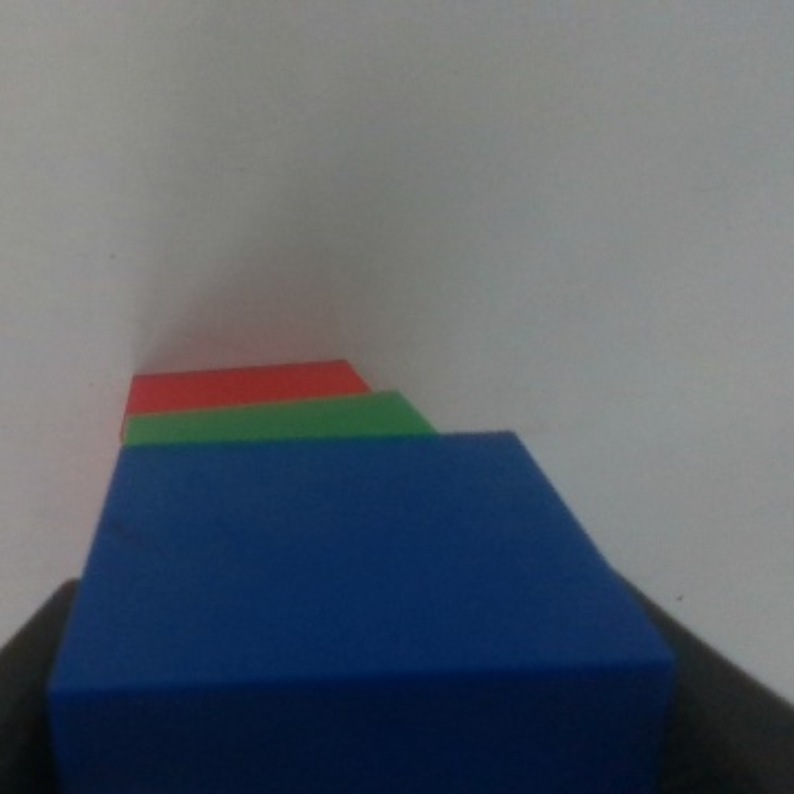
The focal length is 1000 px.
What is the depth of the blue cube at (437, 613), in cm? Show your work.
Physical size ≈ 5.8 cm
Edges: (73, 613), (640, 613)
Size in pixels = 640 - 73 = 567 px
Depth = focal length · physical size / size in pixels = 1000 · 5.8 / 567 = 10.2 cm
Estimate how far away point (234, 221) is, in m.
0.23
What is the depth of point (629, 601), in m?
0.11
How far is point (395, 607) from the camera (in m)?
0.10
